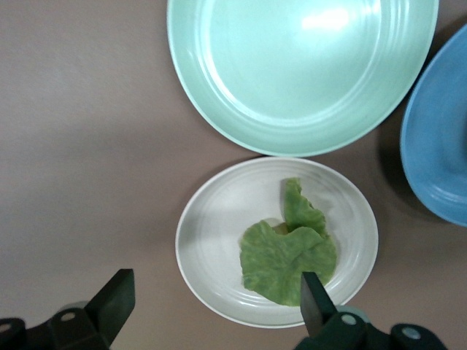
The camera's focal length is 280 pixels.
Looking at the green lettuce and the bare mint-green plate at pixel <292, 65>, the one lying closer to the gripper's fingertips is the green lettuce.
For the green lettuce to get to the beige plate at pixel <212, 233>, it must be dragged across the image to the left.
